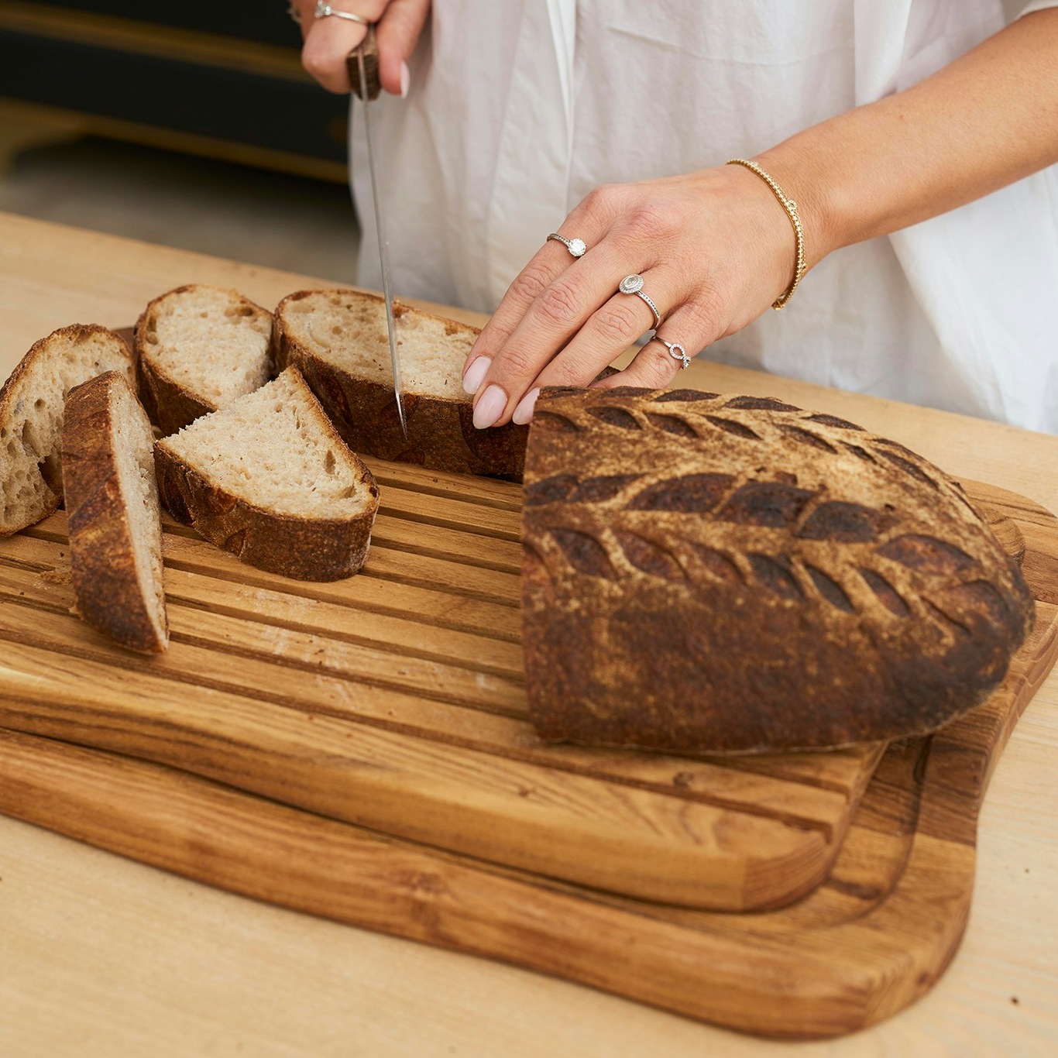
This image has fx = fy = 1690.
Input: Set the gripper width for the crusty bread loaf at (751,578): how wide is it? Use a full sentence.
Output: To fit around the crusty bread loaf at (751,578), the fingers should spread 0.116 m.
Input: Looking at this photo, what's the depth of the crusty bread loaf at (751,578)? Use a full sentence.
Output: From where the picture was taken, the crusty bread loaf at (751,578) is about 0.551 m away.
Input: What is the longest measurement of the crusty bread loaf at (751,578)? Use a full sentence.
Output: The longest visible dimension of the crusty bread loaf at (751,578) is 0.169 m.
